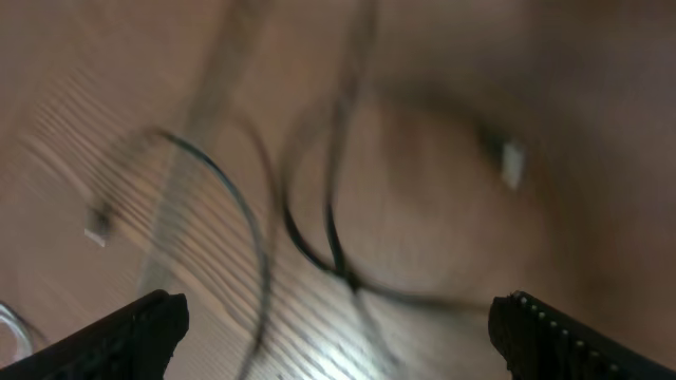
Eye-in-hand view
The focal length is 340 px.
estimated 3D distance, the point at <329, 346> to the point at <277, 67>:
8.1 inches
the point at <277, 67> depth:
10.2 inches
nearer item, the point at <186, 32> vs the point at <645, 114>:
the point at <645, 114>
